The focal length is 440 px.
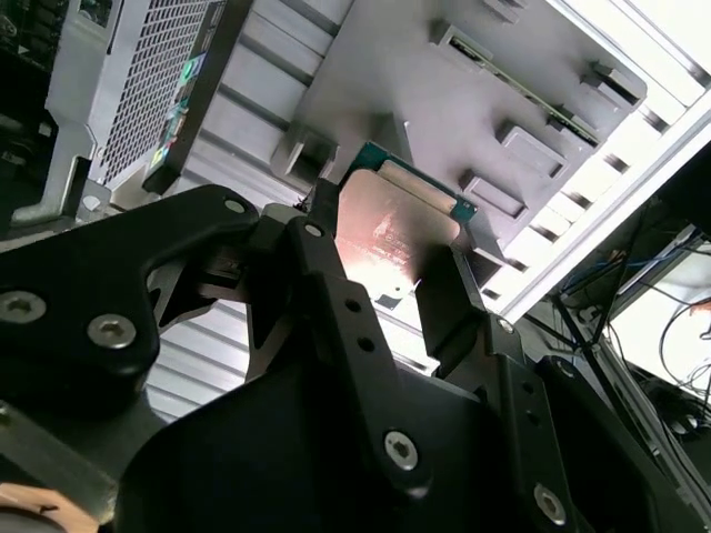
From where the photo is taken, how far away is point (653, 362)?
1.468 meters

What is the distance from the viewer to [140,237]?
3.21 inches

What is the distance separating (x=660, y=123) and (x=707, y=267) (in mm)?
1192

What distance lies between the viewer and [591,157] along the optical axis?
35.8 cm

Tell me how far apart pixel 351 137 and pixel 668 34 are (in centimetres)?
23.5

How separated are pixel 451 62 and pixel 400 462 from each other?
1.028ft

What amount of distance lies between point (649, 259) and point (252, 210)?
4.245ft

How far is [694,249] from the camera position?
120.8 centimetres

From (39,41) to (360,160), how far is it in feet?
0.966

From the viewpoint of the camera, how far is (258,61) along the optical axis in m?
0.322

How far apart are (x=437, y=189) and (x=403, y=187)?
0.036 feet

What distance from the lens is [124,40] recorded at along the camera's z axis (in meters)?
0.172

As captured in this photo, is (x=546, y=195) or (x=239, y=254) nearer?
(x=239, y=254)

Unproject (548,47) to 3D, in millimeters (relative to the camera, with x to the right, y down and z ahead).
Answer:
(137, -153, 308)

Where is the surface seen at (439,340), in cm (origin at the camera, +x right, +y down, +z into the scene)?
(2.6, 2.3, 13.3)

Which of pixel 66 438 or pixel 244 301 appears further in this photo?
pixel 244 301

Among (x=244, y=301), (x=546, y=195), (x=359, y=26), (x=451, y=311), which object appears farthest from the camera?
(x=546, y=195)

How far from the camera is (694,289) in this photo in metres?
1.289

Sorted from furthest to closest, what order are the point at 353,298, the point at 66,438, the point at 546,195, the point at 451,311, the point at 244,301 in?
the point at 546,195 > the point at 451,311 > the point at 244,301 > the point at 353,298 > the point at 66,438

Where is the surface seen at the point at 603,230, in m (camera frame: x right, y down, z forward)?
(0.225, -0.031, 0.394)

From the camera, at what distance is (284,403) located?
0.068 m

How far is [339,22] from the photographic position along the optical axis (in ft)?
1.007

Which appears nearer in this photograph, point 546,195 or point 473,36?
point 473,36
